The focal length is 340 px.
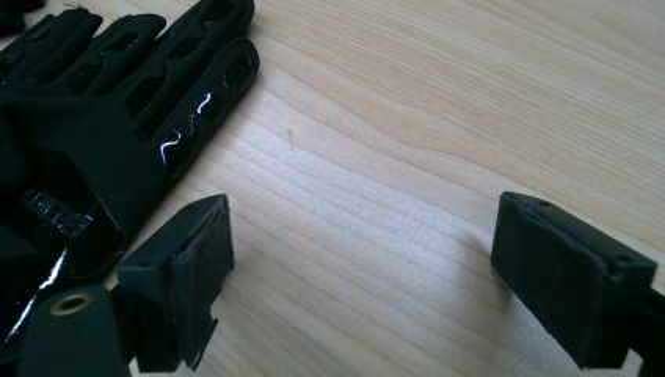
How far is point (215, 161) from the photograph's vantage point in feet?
0.40

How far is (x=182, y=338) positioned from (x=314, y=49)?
0.414ft

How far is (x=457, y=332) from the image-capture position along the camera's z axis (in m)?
0.10

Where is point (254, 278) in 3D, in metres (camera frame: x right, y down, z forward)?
(-0.023, 0.027, 0.102)

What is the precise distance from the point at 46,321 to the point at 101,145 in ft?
0.23

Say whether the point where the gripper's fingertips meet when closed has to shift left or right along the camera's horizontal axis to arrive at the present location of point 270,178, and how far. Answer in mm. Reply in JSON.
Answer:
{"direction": "left", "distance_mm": 30}

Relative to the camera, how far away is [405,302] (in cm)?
9.9

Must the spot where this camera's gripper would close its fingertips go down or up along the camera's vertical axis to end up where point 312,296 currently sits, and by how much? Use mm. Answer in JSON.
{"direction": "down", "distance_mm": 23}

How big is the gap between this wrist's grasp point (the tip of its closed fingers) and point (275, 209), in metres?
0.03

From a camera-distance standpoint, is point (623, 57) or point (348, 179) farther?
point (623, 57)

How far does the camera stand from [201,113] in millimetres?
120

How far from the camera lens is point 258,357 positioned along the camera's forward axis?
0.09 m

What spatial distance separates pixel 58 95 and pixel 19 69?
0.02 meters

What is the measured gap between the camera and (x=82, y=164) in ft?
0.34

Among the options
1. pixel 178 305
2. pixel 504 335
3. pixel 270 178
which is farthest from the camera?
pixel 270 178

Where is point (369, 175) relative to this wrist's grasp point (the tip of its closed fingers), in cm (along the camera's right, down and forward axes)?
(0.4, -1.3, 0.7)

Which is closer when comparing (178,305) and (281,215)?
(178,305)

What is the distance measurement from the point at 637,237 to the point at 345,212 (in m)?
0.10

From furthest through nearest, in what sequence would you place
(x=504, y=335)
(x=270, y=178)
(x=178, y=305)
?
1. (x=270, y=178)
2. (x=504, y=335)
3. (x=178, y=305)

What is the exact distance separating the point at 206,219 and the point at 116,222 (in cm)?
4.4

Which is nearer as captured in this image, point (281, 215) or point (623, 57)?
point (281, 215)

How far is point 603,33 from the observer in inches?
6.20

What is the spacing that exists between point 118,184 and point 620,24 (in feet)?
0.74

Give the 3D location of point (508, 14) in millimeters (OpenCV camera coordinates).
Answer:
(86, -84, 164)

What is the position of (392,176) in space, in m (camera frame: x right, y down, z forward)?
(0.022, -0.004, 0.120)

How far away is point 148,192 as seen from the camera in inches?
4.28

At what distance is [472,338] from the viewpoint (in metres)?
0.10
